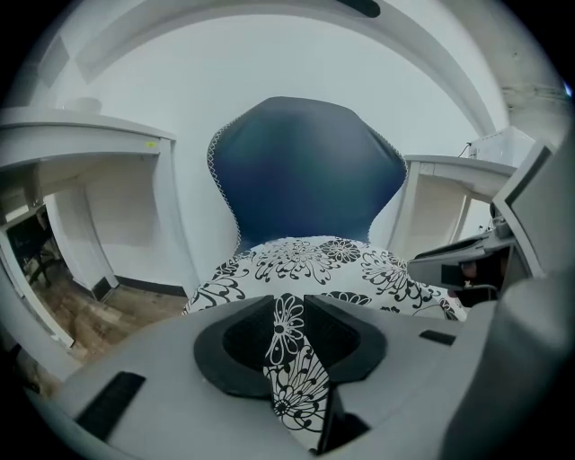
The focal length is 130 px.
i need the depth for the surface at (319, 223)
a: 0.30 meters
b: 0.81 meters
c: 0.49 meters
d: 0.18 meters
a: 0.30 meters
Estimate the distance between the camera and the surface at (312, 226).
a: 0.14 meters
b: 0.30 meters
b: 0.30 meters
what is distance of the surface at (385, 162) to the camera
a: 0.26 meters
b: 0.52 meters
a: 0.26 meters
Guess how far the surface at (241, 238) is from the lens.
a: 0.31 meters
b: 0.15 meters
a: 0.31 meters
